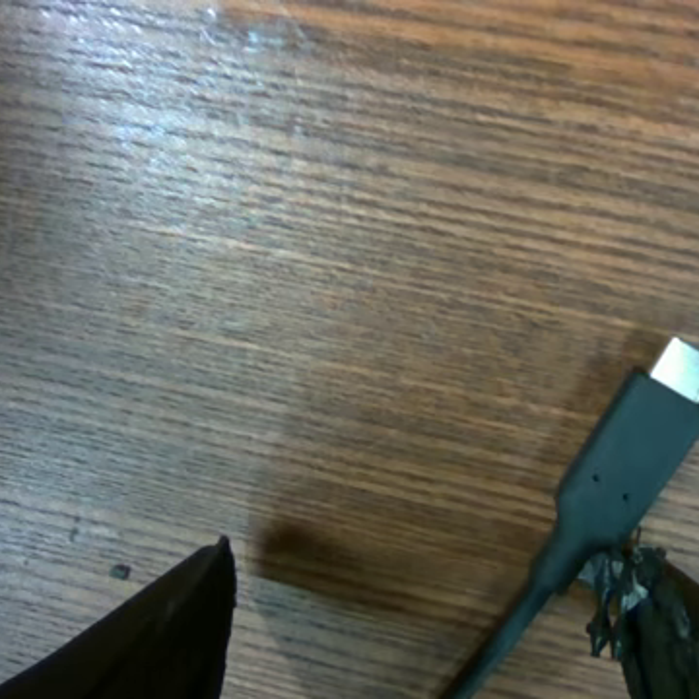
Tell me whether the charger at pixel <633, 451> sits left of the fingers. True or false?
false

